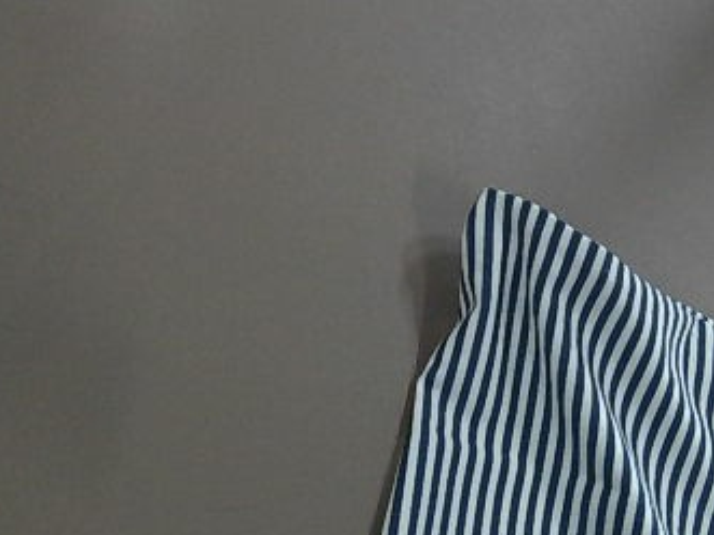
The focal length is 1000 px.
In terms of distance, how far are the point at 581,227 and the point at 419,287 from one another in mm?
75

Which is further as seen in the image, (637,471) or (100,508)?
(637,471)

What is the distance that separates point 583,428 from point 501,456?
0.099ft

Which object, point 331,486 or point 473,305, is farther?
point 473,305

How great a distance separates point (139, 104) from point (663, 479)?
0.223 m

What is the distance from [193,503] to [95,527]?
28mm

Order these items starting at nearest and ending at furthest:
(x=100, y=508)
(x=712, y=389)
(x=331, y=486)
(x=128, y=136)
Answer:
(x=100, y=508)
(x=331, y=486)
(x=128, y=136)
(x=712, y=389)

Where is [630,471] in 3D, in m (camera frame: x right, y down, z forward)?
(0.092, 0.069, 0.331)

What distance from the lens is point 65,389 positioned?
0.301 metres

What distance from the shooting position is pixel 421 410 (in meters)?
0.332

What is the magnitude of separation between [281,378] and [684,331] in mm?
155

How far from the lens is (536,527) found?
33.0cm

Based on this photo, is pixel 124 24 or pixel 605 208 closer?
pixel 124 24

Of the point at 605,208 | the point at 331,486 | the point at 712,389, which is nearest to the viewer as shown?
the point at 331,486

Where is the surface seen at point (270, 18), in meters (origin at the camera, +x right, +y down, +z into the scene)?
(-0.031, -0.090, 0.370)

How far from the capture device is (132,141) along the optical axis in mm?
336

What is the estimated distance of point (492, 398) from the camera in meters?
0.342

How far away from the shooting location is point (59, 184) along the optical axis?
32.3cm

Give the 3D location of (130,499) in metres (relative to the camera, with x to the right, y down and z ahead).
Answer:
(-0.066, 0.068, 0.295)

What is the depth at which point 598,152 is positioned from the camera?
15.62 inches

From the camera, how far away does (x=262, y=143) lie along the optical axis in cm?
35.1

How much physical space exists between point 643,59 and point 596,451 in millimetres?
178

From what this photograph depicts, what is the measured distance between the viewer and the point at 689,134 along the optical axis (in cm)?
41.4
